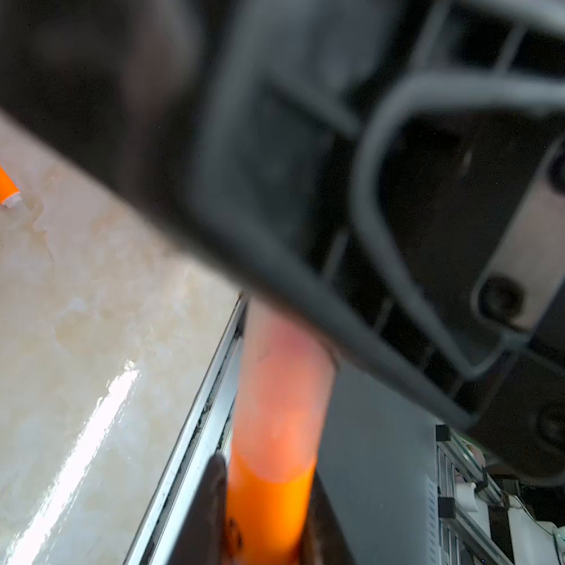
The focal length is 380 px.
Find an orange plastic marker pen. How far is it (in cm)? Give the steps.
Position in the image: (276, 466)
Edge pixels: (230, 448), (316, 460)
Span in the image = sqrt((316 - 230)**2 + (460 - 448)**2) = 87 px
Real span ~ 1.7 cm
Depth = focal length * real span / span in the image = 380 * 1.7 / 87 = 7.4 cm
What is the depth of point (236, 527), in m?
0.07
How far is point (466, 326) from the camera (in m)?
0.06
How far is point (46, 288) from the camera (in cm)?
29.1
